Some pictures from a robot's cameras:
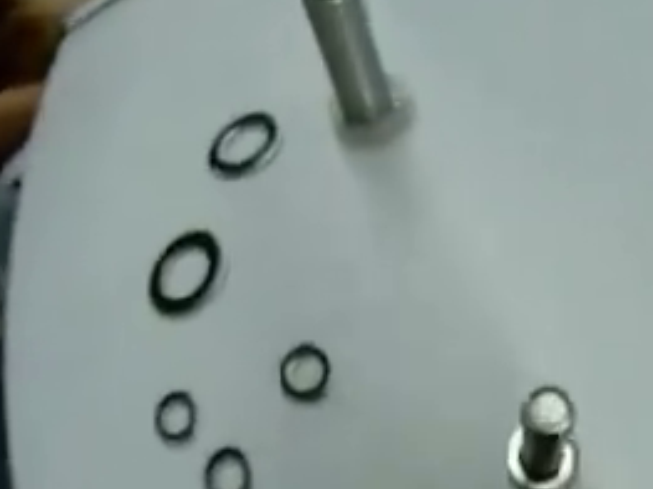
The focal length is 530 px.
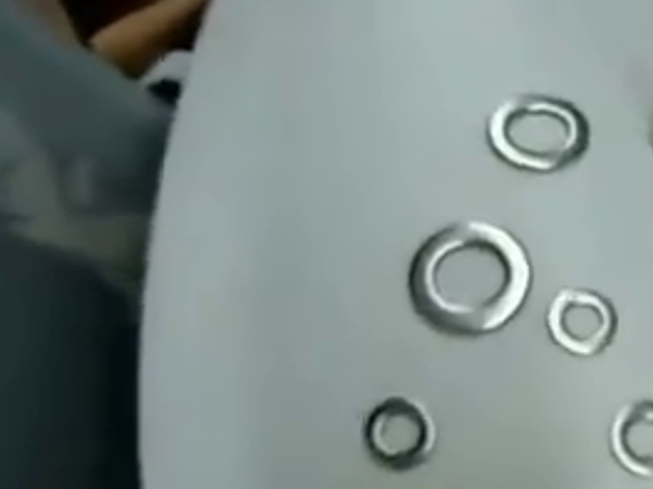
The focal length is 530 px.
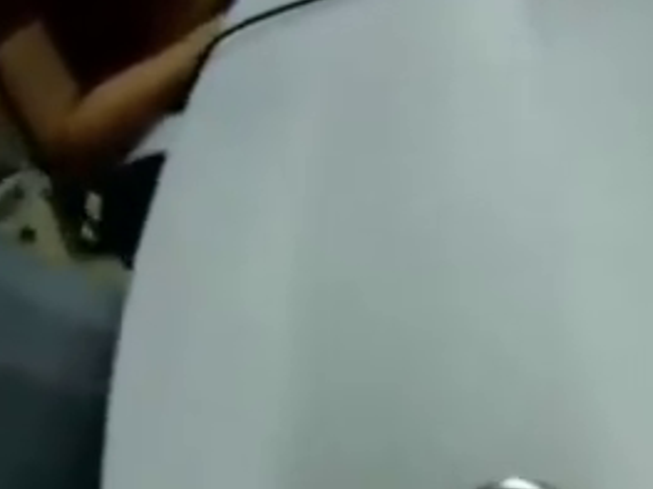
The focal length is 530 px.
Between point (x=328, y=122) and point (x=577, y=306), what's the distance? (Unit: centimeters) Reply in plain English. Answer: As the crow flies, point (x=328, y=122) to point (x=577, y=306) is 12.9 centimetres.
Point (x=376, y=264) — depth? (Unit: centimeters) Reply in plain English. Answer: The z-distance from the camera to point (x=376, y=264) is 17.2 centimetres.
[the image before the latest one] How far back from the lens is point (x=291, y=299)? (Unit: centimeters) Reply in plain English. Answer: The estimated depth of point (x=291, y=299) from the camera is 16.9 centimetres.
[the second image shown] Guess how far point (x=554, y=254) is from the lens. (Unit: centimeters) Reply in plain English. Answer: From where the picture was taken, point (x=554, y=254) is about 14.5 centimetres away.
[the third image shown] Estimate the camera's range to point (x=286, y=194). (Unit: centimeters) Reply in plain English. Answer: Looking through the camera, point (x=286, y=194) is about 20.4 centimetres away.
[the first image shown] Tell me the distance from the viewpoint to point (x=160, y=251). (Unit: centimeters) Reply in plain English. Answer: The distance from the camera to point (x=160, y=251) is 21.3 centimetres.
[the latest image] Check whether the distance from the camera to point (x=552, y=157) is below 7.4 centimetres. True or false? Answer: false
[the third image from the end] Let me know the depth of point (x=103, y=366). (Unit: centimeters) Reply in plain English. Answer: The image puts point (x=103, y=366) at a depth of 19.5 centimetres.
